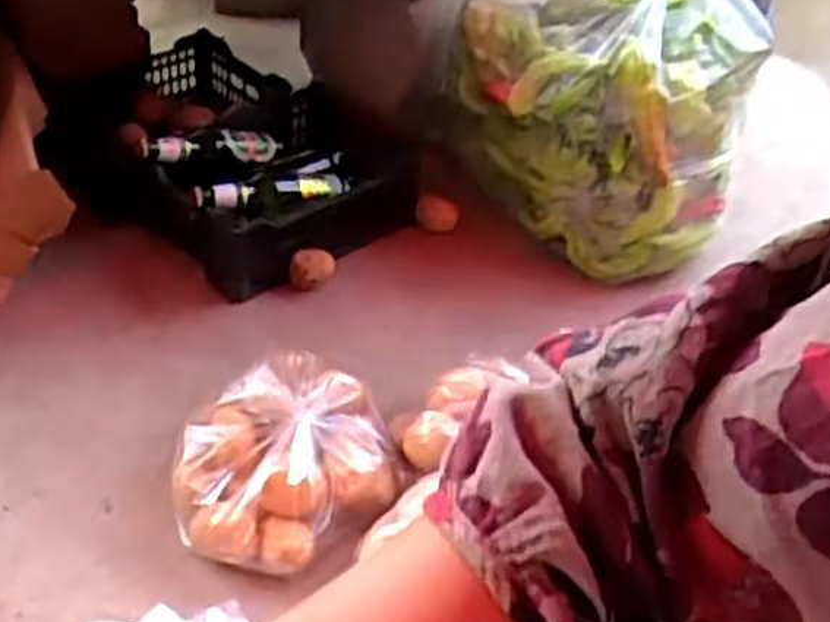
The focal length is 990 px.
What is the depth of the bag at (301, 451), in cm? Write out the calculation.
Edge pixels: (180, 538), (374, 406)
Actual size ≈ 24.4 cm
Size in pixels = √((374 − 180)² + (538 − 406)²) = 235 px
Distance from the camera = focal length × actual size / size in pixels = 990 × 24.4 / 235 = 102.8 cm
